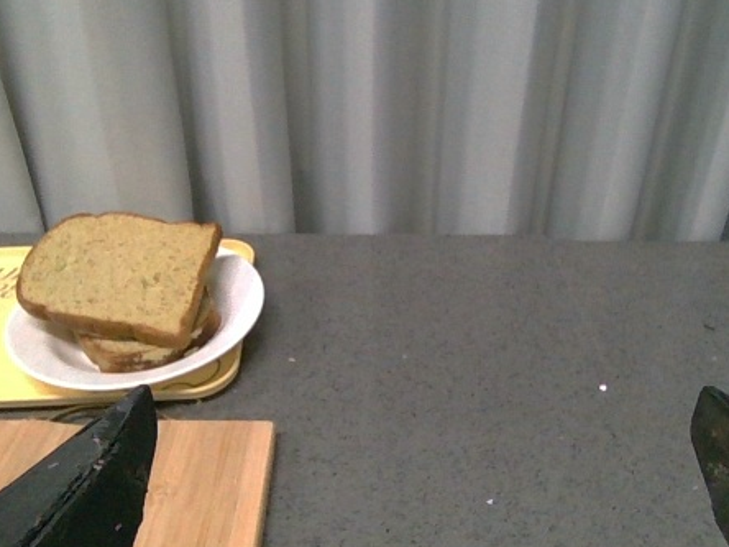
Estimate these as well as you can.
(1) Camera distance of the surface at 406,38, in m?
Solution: 0.630
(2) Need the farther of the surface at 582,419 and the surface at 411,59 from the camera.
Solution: surface at 411,59
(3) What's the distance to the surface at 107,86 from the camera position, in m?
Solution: 0.607
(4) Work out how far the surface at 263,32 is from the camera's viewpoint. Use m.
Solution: 0.611
